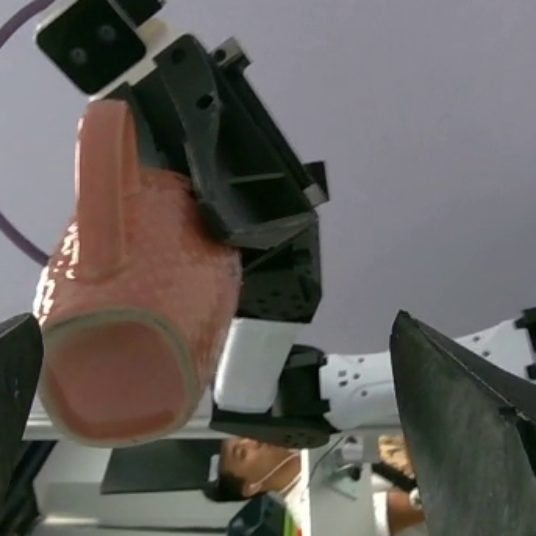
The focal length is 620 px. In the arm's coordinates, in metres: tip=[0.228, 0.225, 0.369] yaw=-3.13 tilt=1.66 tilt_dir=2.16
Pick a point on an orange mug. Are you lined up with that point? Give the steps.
Orange mug: pixel (135, 307)
Spot straight below the gripper: (213, 326)
Offset right in the picture ≈ 0.000 m
Offset up in the picture ≈ -0.005 m (measured parallel to the ground, though from here the point appears above the landing spot)
Picture right, in the arm's axes = (cos(yaw), sin(yaw)) = (cos(-3.13), sin(-3.13)) = (-1.000, -0.012)
Picture up, in the arm's axes = (-sin(yaw), cos(yaw)) = (0.012, -1.000)
Move = offset right · picture right + offset up · picture up = 0.000 · (-1.000, -0.012) + (-0.005) · (0.012, -1.000) = (0.000, 0.005) m
New position = tip + move = (0.228, 0.225) + (0.000, 0.005) = (0.228, 0.230) m
Length of the move = √(0.000² + 0.005²) = 0.005 m
Lined up (within 0.02 m)? 0.005 < 0.02, so yes
